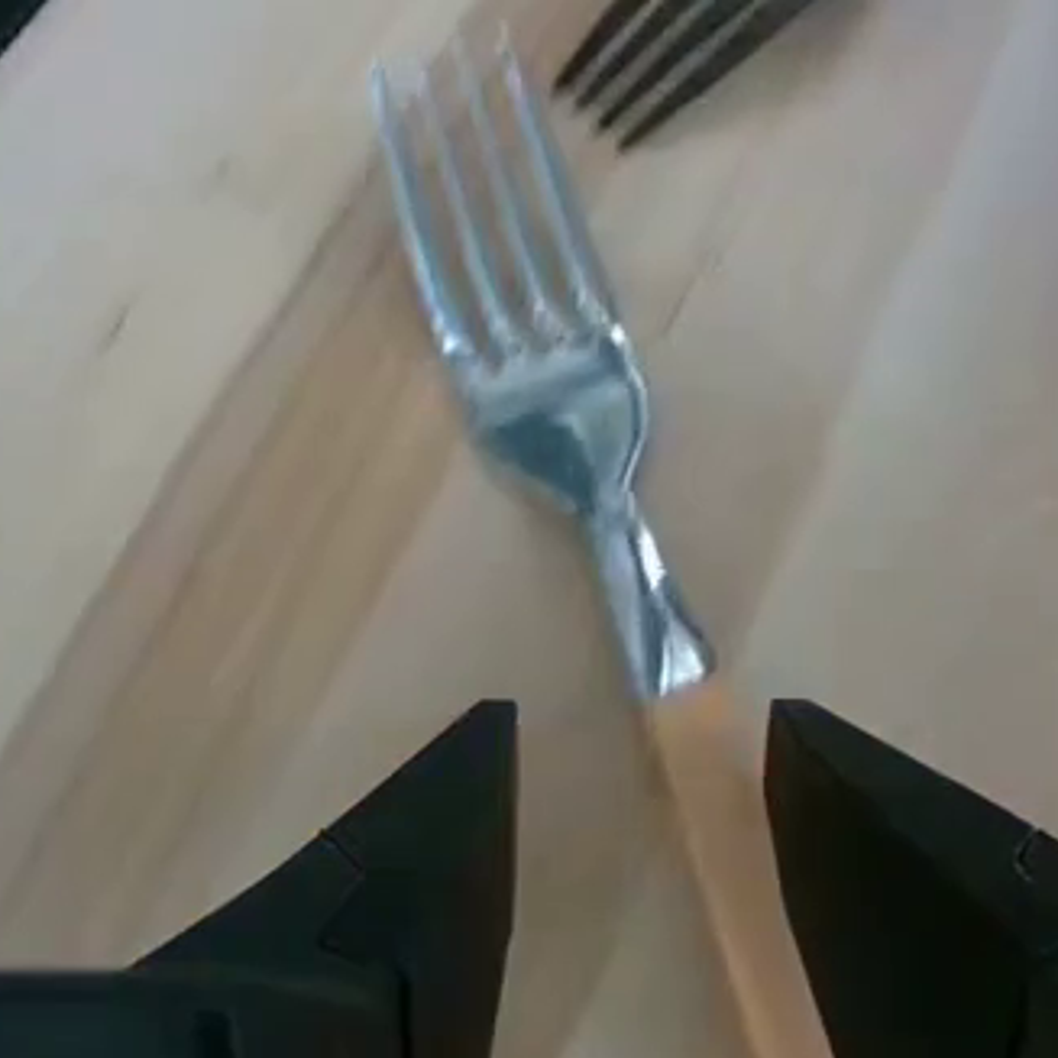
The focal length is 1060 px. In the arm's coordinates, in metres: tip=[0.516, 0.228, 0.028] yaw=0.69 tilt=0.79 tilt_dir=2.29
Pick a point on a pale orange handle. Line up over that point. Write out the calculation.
Pale orange handle: pixel (723, 813)
Going straight down, the gripper lands at: (660, 785)
Gap right in the picture: about 0.007 m
Gap up in the picture: about -0.003 m
Picture right, in the arm's axes = (cos(yaw), sin(yaw)) = (cos(0.69), sin(0.69)) = (0.771, 0.637)
Picture up, in the arm's axes = (-sin(yaw), cos(yaw)) = (-0.637, 0.771)
Move = gap right * picture right + gap up * picture up = 0.007 * (0.771, 0.637) + (-0.003) * (-0.637, 0.771) = (0.007, 0.002) m
New position = tip + move = (0.516, 0.228) + (0.007, 0.002) = (0.523, 0.230) m
Distance to move = sqrt(0.007^2 + 0.002^2) = 0.007 m
Lined up before the move (within 0.02 m)? 0.007 < 0.02, so yes
